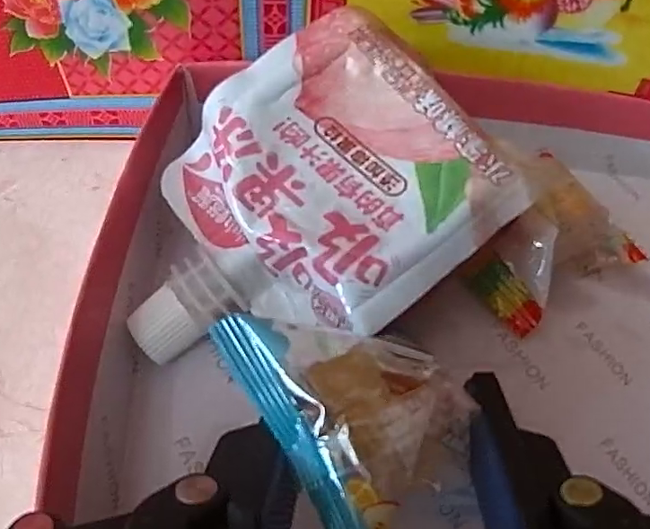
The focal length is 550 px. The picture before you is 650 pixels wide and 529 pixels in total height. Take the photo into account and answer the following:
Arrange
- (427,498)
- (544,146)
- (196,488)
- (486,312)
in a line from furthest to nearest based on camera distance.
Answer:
(544,146)
(486,312)
(427,498)
(196,488)

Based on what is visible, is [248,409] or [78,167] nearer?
[248,409]

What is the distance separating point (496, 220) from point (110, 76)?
12.8 centimetres

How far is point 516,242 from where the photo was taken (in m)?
0.136

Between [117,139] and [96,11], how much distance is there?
50 millimetres

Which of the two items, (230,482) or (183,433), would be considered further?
(183,433)

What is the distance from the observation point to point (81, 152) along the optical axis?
0.175 meters

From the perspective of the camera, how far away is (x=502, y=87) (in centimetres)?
15.7

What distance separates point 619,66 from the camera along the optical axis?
148mm

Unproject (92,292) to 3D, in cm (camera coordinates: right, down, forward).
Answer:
(-5.2, 0.6, 11.4)

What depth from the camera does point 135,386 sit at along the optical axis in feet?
0.421

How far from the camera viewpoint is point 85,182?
168mm

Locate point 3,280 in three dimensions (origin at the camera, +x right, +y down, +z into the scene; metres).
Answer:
(-0.098, 0.006, 0.146)

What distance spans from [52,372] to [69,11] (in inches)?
4.07

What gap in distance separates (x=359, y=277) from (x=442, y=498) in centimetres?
5.5

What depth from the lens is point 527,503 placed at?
0.247 ft

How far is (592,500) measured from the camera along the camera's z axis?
0.235ft

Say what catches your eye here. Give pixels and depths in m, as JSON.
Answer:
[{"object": "pink-rimmed box", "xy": [109, 242], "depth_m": 0.121}]
